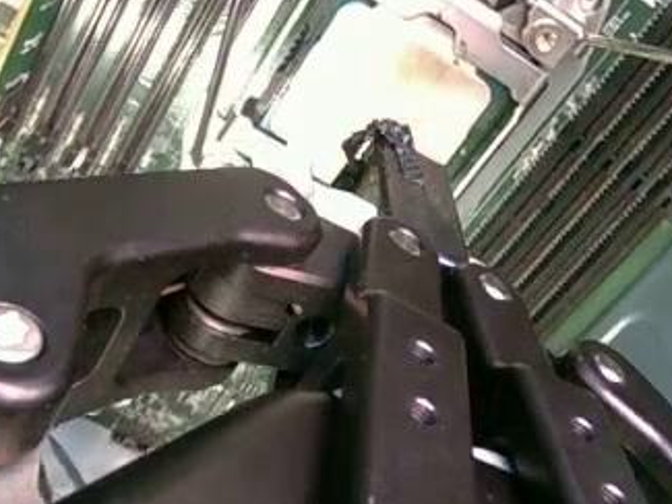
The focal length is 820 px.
The distance of the surface at (158, 356) from the surface at (604, 302) is about 16 centimeters.
Straight-line distance, the surface at (182, 180) to the surface at (484, 275): 5 centimeters.
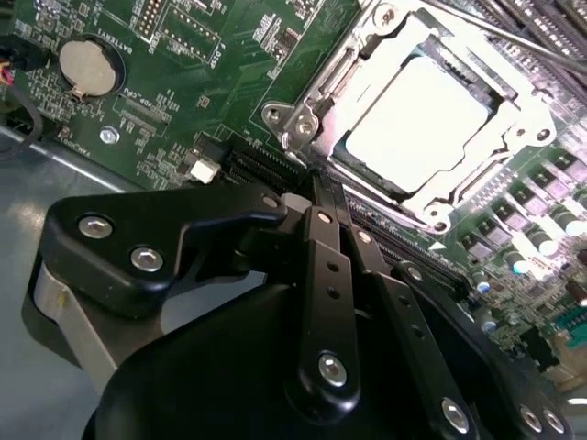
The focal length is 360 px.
The distance of the surface at (425, 150) from the surface at (561, 148) is about 6 centimeters.
Straight-line distance, the surface at (116, 331) to the surface at (271, 287): 4 centimeters.
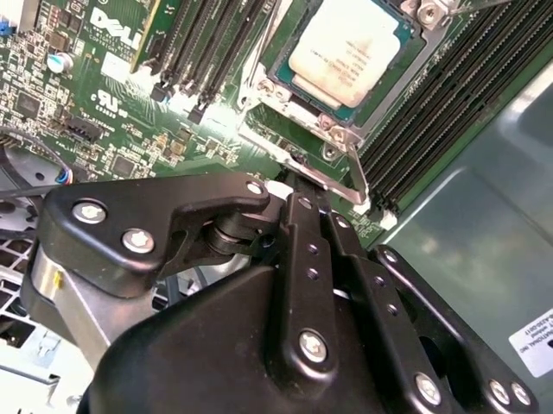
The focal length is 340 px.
The distance of the surface at (75, 397) from the surface at (124, 247) is about 18 centimeters.
Straight-line distance, the surface at (471, 248) to the surface at (182, 31): 17 centimeters.
